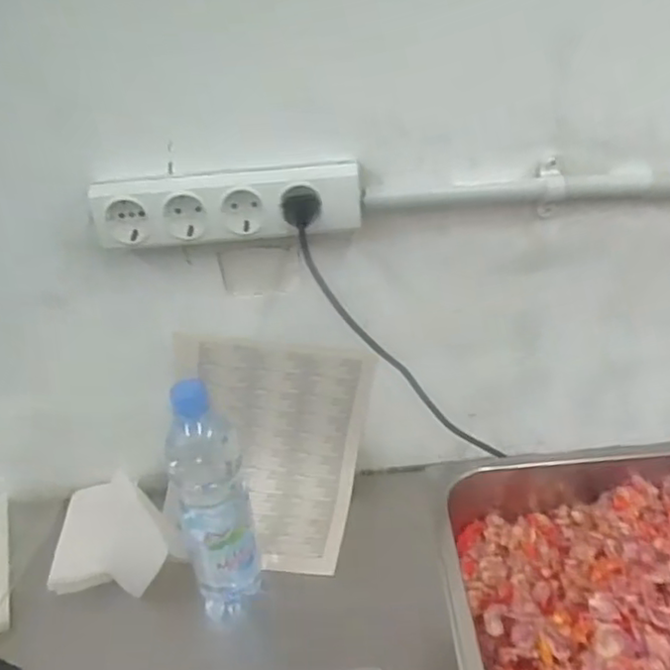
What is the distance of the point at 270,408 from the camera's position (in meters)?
0.755

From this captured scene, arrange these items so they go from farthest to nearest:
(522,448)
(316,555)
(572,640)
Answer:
(522,448) > (316,555) > (572,640)

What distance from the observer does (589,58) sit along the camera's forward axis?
597mm

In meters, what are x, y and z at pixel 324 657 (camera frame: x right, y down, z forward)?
(-0.011, 0.351, 0.718)

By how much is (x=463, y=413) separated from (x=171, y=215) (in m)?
0.397

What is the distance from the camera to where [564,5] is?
1.915 ft

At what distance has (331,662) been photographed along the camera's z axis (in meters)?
0.720

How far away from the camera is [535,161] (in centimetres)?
62.0

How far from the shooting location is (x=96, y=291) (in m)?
0.674

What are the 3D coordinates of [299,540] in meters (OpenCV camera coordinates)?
(-0.038, 0.225, 0.721)

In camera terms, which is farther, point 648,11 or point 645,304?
point 645,304

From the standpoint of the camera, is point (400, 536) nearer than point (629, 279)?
No

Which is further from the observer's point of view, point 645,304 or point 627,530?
point 645,304

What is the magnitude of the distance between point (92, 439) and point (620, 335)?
607 millimetres

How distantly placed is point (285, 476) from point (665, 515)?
0.413 metres

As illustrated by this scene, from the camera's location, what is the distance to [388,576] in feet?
2.554

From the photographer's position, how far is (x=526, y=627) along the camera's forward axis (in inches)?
18.24

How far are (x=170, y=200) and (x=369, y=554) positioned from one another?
465mm

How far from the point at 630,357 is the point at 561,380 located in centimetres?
8.5

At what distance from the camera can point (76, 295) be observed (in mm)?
669

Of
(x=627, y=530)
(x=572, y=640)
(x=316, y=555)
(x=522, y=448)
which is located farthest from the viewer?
(x=522, y=448)

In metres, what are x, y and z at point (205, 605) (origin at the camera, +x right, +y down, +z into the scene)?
(-0.128, 0.267, 0.651)

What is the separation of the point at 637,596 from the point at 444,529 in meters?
0.145
